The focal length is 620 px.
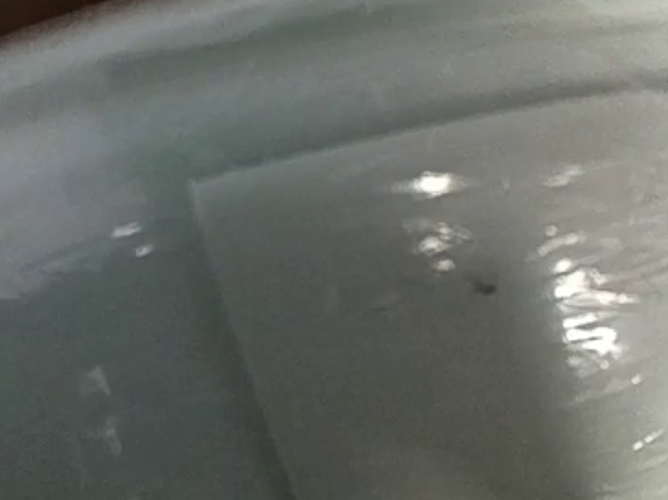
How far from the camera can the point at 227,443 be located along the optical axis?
0.064m

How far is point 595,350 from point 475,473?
0.021 metres

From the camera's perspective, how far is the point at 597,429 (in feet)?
0.237

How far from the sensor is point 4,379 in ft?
0.189

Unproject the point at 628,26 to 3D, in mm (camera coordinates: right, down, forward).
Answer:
(29, -22, 54)

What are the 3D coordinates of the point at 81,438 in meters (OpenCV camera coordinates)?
(-0.028, 0.020, 0.062)

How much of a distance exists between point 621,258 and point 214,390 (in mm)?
46

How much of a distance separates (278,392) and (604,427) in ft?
0.140

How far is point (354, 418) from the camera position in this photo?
0.214ft

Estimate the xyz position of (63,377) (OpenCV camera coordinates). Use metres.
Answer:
(-0.028, 0.013, 0.058)

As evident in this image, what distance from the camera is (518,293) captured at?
62 millimetres

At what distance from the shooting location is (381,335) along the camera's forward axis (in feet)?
0.203

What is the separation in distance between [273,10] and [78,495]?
0.057 m

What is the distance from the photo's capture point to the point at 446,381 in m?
0.065

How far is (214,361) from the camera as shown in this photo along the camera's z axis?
6.0 cm

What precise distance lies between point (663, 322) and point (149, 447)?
62mm

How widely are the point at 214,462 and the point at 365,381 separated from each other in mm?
19

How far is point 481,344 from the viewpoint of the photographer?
6.4 cm
